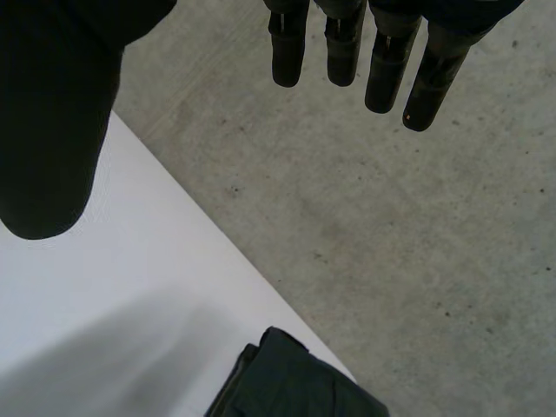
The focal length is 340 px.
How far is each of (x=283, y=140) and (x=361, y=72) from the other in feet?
0.604

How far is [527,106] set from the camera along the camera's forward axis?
0.566 meters

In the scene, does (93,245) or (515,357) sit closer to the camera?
(93,245)

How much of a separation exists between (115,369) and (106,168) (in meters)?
0.315

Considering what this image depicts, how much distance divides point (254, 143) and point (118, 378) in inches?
18.70

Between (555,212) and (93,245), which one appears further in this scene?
(555,212)

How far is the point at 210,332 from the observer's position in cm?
39.9

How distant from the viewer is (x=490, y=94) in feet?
1.886

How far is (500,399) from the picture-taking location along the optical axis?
60.4 centimetres

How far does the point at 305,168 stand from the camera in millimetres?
642

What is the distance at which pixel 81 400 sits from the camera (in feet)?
0.758

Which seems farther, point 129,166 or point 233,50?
point 233,50

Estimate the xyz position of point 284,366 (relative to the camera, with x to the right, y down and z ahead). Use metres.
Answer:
(0.009, 0.155, 0.329)

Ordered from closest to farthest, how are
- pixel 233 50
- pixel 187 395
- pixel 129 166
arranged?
pixel 187 395, pixel 129 166, pixel 233 50

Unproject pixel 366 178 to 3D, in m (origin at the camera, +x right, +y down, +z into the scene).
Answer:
(0.166, -0.049, 0.623)

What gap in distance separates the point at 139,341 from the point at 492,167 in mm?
597

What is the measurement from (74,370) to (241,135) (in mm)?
496

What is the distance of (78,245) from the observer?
33.6cm

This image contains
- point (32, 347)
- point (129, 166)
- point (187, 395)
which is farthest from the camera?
point (129, 166)

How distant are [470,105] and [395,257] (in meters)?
0.293

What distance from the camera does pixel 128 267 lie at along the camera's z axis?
371mm

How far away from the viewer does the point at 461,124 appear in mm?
586

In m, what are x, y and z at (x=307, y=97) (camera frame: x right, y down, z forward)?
(0.061, -0.200, 0.632)
